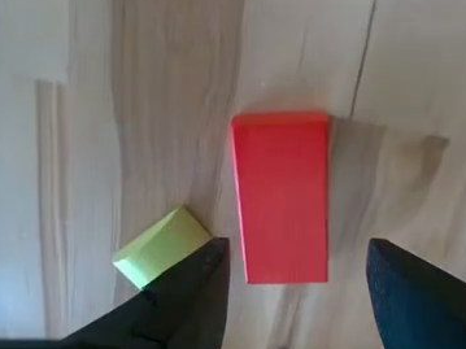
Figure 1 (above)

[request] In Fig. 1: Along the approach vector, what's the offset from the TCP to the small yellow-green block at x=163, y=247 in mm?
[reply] 39 mm.
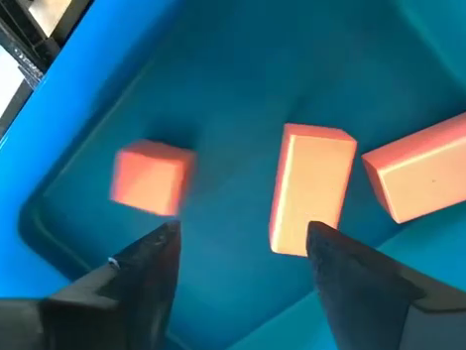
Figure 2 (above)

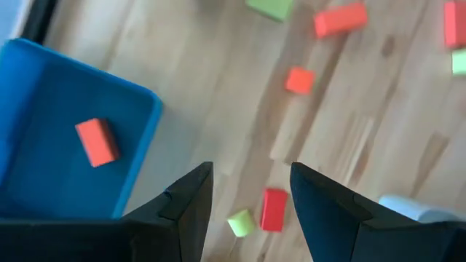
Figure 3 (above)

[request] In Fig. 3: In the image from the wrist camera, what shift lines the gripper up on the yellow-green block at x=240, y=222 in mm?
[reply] 2 mm left, 187 mm down.
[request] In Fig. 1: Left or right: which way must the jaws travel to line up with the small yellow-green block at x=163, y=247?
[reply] Left.
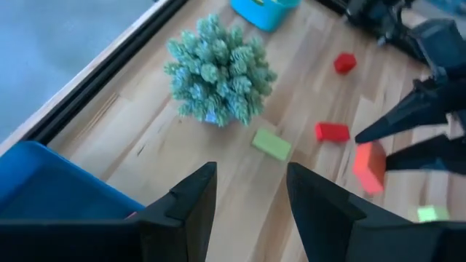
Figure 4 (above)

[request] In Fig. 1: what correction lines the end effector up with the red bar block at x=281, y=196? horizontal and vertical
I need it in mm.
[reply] 6 mm left, 5 mm up.
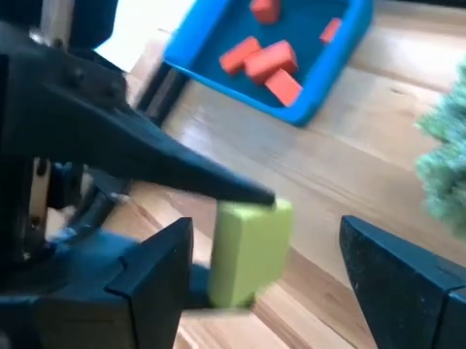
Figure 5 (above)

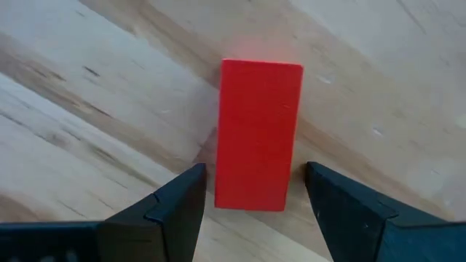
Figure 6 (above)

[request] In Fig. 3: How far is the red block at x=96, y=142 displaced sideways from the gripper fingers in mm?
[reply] 195 mm left.
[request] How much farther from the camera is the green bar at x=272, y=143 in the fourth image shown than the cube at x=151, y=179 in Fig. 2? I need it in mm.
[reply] 232 mm.
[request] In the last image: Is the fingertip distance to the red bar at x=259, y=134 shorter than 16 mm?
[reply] Nope.
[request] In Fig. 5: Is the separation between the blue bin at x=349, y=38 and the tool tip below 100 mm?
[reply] Nope.
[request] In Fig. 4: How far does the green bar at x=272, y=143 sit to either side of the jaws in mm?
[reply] 50 mm right.
